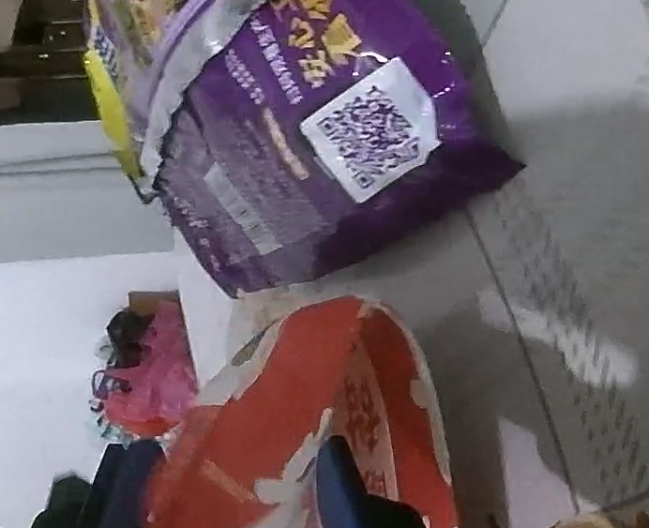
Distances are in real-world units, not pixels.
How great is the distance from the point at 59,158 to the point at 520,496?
143.4 centimetres

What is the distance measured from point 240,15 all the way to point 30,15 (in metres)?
2.34

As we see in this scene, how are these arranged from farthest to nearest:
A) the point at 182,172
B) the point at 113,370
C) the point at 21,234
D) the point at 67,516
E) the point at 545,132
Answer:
the point at 113,370, the point at 21,234, the point at 182,172, the point at 545,132, the point at 67,516

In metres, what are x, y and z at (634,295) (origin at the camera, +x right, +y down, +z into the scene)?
(0.051, 0.004, 0.084)

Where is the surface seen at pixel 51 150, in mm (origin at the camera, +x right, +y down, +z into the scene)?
(-661, -294, 1292)

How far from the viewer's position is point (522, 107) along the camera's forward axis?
0.11 meters

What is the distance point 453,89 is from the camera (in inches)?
4.22

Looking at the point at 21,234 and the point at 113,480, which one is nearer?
the point at 113,480

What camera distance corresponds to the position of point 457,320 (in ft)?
0.44

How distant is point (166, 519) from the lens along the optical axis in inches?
3.44

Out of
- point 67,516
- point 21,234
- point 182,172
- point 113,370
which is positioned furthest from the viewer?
point 113,370

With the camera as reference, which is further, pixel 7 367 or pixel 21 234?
pixel 7 367

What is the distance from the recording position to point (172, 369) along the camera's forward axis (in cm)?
137.6

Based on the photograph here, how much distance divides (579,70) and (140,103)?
12.8 centimetres

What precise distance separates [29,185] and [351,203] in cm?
140.5

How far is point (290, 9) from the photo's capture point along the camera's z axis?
11.5 centimetres

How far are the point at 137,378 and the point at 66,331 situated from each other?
262 mm

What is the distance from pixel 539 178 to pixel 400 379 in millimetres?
49

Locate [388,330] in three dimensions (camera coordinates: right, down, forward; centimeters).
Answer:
(1.4, 1.4, 12.0)

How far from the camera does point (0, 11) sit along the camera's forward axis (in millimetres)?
1448

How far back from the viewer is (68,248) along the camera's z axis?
50.29 inches

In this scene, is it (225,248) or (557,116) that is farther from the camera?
(225,248)

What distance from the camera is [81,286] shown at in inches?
52.74
